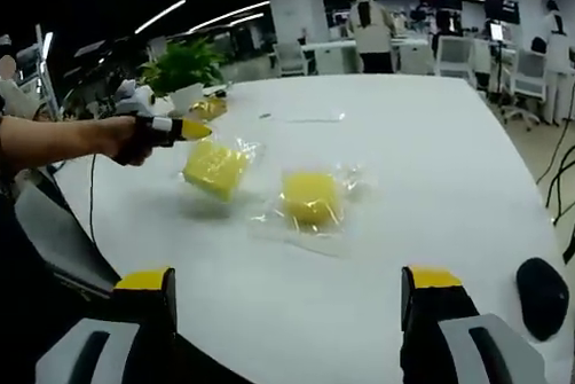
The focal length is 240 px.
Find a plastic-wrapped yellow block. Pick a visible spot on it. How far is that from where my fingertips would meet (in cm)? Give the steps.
Where the fingertips would meet: at (307, 263), depth ≈ 12.8 cm
Plastic-wrapped yellow block: at (214, 167), depth ≈ 37.8 cm
Ahead = object depth - fingertip depth = 37.8 - 12.8 = 25.0 cm
Right of the fingertips ≈ -12.9 cm
Down from the fingertips ≈ -5.0 cm
Distance = √(ahead² + right² + down²) = √(25.0² + (-12.9)² + (-5.0)²) = 28.6 cm
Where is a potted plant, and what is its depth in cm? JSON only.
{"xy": [187, 68], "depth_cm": 87.4}
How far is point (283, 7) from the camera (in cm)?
478.4
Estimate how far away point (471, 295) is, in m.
0.17
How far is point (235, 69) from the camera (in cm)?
509.2
